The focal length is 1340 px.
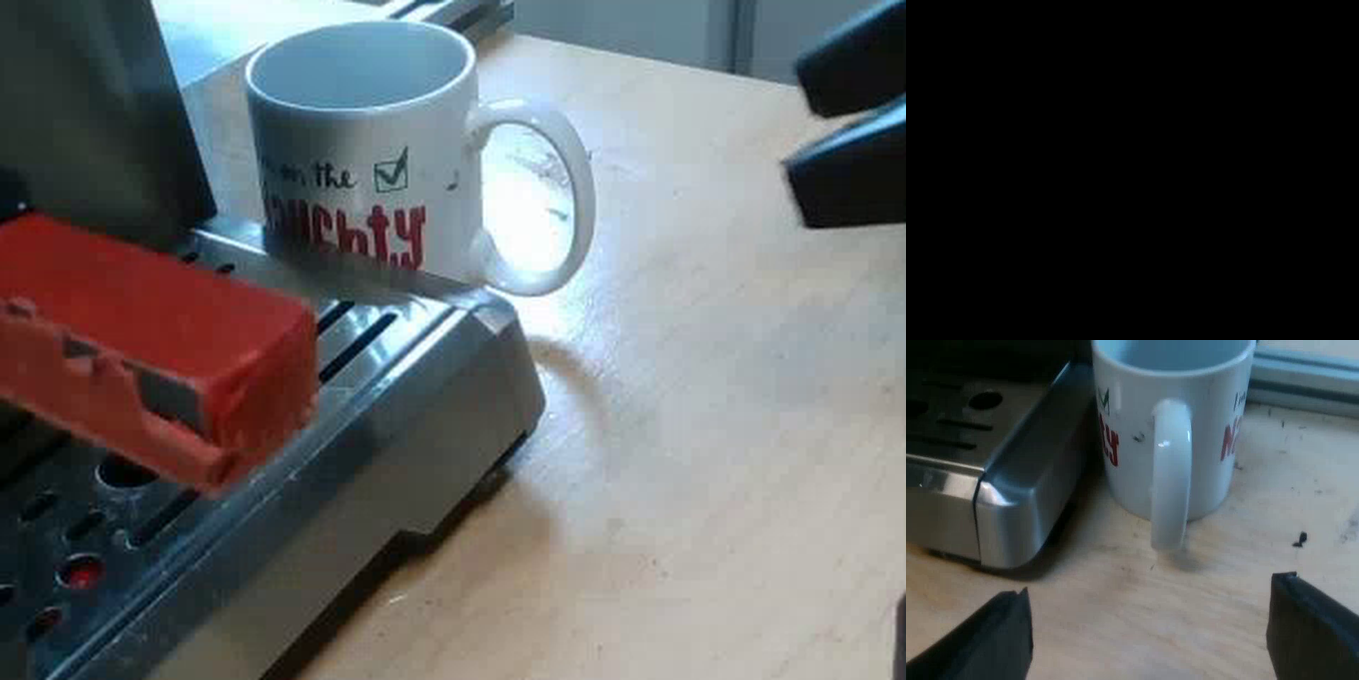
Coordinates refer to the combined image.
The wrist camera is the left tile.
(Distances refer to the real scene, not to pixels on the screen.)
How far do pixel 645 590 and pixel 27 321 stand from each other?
0.260 meters

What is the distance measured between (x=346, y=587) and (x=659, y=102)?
1.144 feet

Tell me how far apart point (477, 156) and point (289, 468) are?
0.170 meters

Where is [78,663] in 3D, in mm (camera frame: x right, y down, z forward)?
(-83, 72, 293)

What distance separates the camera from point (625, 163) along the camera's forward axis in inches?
23.72

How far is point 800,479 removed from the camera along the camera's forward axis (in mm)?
418

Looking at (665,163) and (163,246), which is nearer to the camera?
(163,246)

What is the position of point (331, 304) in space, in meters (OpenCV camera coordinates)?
(-0.037, -0.011, 0.411)

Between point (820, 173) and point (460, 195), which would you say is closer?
point (820, 173)

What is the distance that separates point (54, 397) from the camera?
0.157 meters

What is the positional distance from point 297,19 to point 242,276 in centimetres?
37.1

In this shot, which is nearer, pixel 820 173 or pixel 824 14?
pixel 820 173

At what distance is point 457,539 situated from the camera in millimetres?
403

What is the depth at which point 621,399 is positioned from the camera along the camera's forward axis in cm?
45.8

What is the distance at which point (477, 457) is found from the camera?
1.322 ft

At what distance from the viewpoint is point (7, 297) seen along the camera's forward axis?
0.157m

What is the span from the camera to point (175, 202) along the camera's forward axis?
17.64 inches

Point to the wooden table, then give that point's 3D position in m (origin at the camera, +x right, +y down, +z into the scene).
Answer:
(741, 511), at (0.087, 0.052, 0.407)
